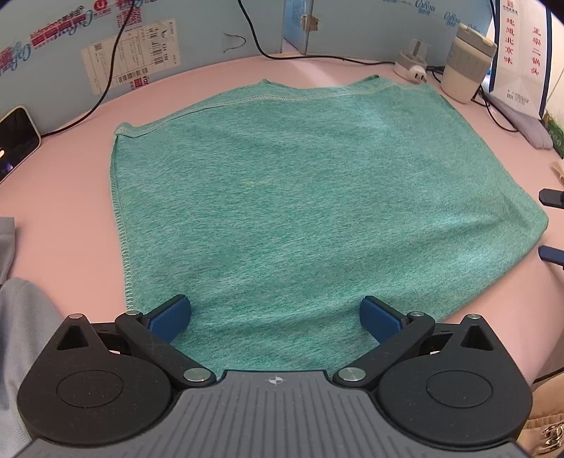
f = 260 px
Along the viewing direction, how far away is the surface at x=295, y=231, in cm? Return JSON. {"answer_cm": 18.5}
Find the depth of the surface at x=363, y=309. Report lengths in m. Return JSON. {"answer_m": 0.134}
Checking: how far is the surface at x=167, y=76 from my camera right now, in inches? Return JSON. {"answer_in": 12.0}
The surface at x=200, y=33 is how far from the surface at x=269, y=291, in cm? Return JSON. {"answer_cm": 34.5}
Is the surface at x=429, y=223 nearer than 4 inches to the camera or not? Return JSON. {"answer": false}
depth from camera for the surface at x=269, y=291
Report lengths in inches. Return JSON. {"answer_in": 6.3}
